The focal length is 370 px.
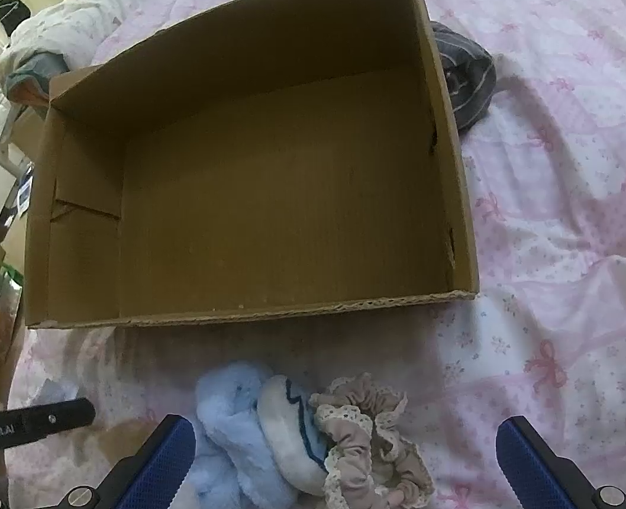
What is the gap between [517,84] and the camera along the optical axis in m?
0.263

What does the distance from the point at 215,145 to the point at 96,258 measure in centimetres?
13.6

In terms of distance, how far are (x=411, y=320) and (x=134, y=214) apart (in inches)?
9.91

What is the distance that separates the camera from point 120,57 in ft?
0.654

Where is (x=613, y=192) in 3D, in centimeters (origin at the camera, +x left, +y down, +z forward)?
(-20.8, -5.5, 19.1)

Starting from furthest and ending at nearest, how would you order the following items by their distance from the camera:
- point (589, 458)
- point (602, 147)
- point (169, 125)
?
1. point (169, 125)
2. point (602, 147)
3. point (589, 458)

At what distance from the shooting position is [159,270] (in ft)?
0.901

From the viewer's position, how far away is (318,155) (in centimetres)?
25.2

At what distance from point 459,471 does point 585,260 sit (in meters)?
0.162

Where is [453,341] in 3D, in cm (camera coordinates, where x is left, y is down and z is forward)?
(-7.1, 4.3, 17.0)

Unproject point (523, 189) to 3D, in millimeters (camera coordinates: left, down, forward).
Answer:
(-147, -52, 226)

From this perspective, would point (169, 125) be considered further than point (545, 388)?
Yes

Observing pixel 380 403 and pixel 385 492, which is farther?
pixel 380 403

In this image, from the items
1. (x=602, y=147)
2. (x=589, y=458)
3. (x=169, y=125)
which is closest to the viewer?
(x=589, y=458)

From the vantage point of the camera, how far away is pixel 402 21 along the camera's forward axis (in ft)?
0.623

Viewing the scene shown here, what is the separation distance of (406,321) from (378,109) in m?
0.152

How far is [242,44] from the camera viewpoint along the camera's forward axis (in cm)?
21.3

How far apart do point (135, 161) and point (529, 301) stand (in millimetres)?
336

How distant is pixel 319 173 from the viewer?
249 mm

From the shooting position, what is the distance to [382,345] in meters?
0.186

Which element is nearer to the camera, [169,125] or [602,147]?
[602,147]

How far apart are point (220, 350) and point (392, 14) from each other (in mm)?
236

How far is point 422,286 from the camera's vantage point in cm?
20.9
